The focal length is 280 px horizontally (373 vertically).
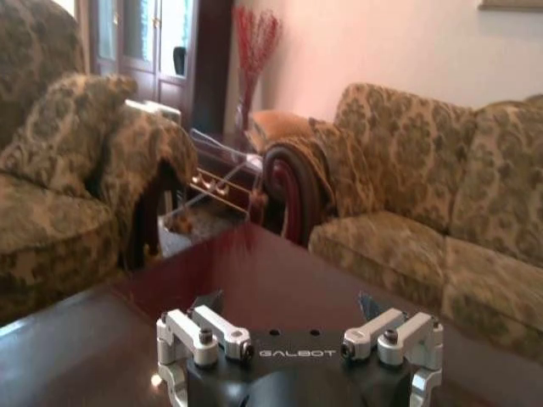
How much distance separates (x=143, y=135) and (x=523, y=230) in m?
1.740

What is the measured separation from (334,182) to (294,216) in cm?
22.9

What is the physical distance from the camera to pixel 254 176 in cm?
151.1

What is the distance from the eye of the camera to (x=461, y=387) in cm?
48.5

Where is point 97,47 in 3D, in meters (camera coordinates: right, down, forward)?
(-1.909, -1.294, 2.951)

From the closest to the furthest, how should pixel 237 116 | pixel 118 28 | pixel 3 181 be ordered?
pixel 3 181 → pixel 237 116 → pixel 118 28

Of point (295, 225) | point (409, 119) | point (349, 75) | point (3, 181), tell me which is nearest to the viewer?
point (3, 181)

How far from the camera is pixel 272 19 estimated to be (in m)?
2.200

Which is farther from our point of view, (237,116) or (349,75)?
(237,116)

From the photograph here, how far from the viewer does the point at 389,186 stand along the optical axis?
62.95 inches

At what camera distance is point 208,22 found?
7.311ft

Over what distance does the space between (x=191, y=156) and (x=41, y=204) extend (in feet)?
1.712

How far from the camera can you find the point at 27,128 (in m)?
1.044

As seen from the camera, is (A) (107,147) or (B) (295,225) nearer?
(A) (107,147)

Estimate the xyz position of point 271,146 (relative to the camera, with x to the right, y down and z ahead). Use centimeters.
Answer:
(-1.6, -22.3, 134.6)

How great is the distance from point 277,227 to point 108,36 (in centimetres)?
265.5

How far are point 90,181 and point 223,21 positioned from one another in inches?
69.73

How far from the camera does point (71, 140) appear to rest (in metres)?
0.969

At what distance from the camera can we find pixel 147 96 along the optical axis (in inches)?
98.90

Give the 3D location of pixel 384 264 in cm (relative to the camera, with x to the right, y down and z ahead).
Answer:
(43.3, 17.0, 108.1)

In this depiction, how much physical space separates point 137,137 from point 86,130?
172 mm

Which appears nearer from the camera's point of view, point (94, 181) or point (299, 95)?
point (94, 181)

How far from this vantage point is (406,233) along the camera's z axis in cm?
127.2
